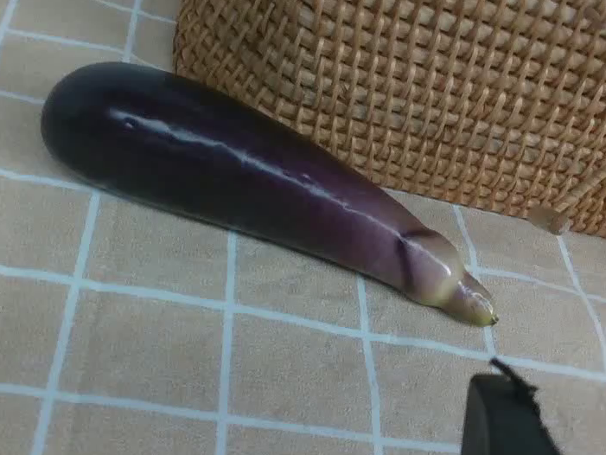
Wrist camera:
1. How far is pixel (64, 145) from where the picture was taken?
253 mm.
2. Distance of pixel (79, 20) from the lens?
340 mm.
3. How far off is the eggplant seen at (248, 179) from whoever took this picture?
250 mm.
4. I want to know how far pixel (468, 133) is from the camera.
297 mm.
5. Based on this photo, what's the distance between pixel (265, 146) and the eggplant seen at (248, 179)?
12 mm.
